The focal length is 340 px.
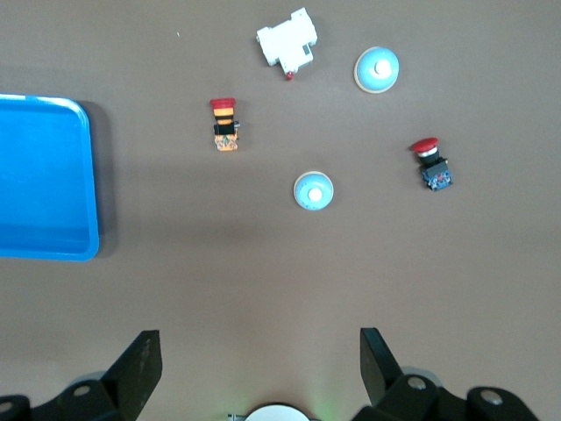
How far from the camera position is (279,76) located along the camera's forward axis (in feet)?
1.685

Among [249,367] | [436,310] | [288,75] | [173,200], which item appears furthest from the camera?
[249,367]

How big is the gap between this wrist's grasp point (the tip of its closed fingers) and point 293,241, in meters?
0.419

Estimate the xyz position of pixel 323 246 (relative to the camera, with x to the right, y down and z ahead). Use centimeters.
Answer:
(6.9, 6.0, 58.3)

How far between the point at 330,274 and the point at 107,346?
44.9cm

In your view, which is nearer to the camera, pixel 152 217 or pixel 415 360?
pixel 152 217

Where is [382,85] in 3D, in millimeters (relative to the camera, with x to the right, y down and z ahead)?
(144, -182, 486)

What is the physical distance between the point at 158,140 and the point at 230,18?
0.214 m

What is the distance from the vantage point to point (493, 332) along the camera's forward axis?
616 millimetres

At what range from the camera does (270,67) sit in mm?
511

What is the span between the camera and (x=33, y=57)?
513mm

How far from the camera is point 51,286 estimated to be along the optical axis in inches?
24.23

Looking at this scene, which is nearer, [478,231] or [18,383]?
[478,231]

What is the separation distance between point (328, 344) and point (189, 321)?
261 mm

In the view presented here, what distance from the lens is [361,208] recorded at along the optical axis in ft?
1.848

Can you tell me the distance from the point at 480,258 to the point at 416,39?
372 millimetres

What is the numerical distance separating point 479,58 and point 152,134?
0.512m

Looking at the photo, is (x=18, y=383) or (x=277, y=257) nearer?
(x=277, y=257)

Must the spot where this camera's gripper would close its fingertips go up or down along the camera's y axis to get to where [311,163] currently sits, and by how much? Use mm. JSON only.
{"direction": "up", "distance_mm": 137}

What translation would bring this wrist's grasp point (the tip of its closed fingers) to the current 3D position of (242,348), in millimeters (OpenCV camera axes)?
(-65, 199, 475)

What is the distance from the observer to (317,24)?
0.495m

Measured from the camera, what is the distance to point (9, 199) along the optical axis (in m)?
0.570

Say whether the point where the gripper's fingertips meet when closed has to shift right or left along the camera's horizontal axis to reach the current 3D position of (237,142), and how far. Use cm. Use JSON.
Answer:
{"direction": "left", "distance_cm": 6.0}

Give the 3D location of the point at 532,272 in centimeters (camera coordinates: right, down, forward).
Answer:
(43.4, 10.5, 58.3)

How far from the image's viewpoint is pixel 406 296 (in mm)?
602

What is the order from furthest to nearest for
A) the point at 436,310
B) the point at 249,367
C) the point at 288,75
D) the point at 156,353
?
the point at 249,367 → the point at 436,310 → the point at 288,75 → the point at 156,353

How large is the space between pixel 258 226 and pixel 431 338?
1.258 ft
